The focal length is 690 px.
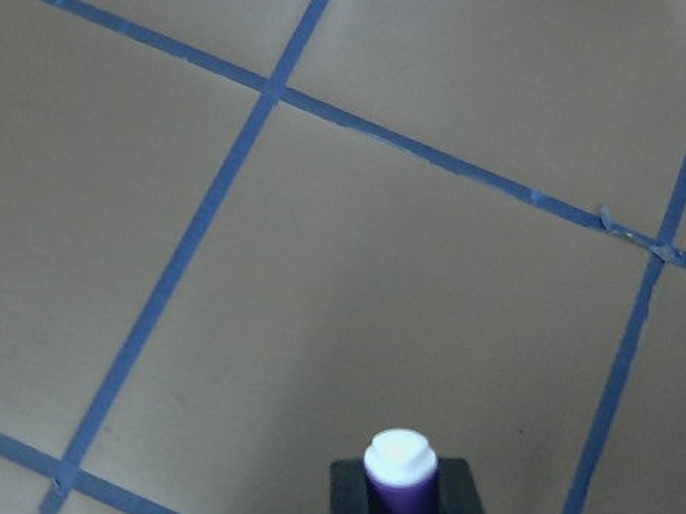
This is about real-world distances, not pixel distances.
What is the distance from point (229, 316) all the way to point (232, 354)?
0.83 inches

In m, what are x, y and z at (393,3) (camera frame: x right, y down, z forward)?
(0.032, -0.158, 0.432)

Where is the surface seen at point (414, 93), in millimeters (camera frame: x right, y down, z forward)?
(43, -99, 417)

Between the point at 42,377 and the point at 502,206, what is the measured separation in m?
0.267

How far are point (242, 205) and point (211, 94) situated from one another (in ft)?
0.235

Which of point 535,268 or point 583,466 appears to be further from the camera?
point 535,268

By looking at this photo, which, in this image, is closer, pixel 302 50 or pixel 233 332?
pixel 233 332

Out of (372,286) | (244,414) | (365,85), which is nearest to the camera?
(244,414)

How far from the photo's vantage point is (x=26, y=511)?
13.43 inches

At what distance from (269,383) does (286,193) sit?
0.107 m

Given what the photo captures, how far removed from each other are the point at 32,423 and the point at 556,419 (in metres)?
0.273

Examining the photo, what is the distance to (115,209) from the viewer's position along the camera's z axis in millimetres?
385

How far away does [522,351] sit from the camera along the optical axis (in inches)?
14.92

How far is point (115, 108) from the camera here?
40.2 centimetres

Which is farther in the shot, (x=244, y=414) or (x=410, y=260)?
(x=410, y=260)

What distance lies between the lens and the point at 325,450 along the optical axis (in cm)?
35.8

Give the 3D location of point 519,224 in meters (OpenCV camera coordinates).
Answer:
(0.101, -0.019, 0.399)

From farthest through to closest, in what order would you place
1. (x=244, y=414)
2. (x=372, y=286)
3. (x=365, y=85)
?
(x=365, y=85) → (x=372, y=286) → (x=244, y=414)

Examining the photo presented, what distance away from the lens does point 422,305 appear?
1.253ft

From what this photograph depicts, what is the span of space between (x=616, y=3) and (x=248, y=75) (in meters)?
0.240

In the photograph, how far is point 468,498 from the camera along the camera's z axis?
13.4cm

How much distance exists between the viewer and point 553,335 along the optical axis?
383 mm

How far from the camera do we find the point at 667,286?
0.395m
